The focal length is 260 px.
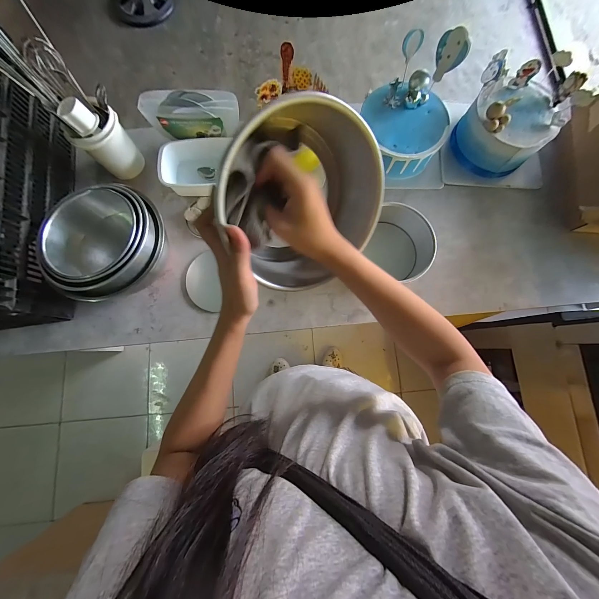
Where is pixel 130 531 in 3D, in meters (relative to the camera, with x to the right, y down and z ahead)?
(-0.131, 0.181, 0.200)

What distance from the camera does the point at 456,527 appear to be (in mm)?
160

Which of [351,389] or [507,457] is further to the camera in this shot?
[351,389]

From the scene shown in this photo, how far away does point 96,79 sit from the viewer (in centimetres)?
146.9

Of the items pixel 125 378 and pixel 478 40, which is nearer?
pixel 125 378

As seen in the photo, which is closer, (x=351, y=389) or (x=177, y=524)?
(x=177, y=524)

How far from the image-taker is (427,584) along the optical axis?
5.48 inches

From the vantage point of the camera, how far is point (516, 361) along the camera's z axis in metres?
0.850

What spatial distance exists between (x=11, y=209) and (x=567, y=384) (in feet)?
4.501

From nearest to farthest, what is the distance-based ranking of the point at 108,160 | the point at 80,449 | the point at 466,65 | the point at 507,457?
the point at 507,457 < the point at 108,160 < the point at 80,449 < the point at 466,65

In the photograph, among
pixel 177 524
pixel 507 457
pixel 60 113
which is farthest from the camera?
pixel 60 113

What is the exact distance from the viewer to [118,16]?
1738 mm

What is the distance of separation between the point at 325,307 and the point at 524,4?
2477 millimetres

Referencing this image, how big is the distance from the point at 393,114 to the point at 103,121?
67.6cm

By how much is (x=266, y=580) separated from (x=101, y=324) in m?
0.665

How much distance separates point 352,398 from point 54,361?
1.491 meters

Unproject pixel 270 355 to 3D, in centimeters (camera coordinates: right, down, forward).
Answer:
(-13.9, 26.8, 122.8)

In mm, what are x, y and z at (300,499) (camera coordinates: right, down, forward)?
(1, 154, 199)

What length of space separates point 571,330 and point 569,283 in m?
0.137

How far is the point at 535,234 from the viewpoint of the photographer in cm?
66.0

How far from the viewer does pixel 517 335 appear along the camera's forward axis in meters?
0.837

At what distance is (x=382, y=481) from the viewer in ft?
0.665

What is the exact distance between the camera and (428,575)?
0.142m
